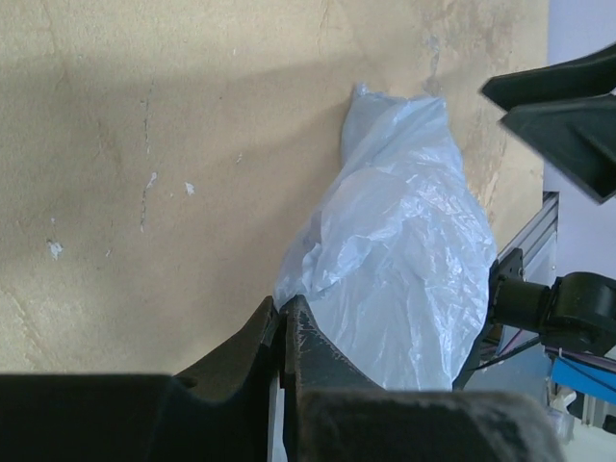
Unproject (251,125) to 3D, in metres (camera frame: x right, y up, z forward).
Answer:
(-0.034, 0.063, 0.247)

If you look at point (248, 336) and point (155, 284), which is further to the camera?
point (155, 284)

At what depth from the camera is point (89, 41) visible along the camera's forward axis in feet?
0.591

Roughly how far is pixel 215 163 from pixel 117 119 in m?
0.056

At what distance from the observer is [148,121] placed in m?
0.203

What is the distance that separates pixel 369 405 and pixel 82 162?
19.0cm

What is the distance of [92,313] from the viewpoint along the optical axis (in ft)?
0.642

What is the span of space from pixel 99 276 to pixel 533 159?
2.083ft

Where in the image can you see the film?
(404, 260)

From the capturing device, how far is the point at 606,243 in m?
0.704

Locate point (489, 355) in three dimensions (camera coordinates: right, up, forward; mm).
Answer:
(254, -174, 572)

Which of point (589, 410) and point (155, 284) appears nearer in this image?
point (155, 284)

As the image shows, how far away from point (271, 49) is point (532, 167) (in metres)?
0.527

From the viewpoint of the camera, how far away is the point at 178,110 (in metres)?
0.214

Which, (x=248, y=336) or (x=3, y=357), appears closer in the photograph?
(x=248, y=336)

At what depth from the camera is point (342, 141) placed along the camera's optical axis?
306mm

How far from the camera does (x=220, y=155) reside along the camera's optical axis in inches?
9.24

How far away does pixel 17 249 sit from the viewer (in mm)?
171
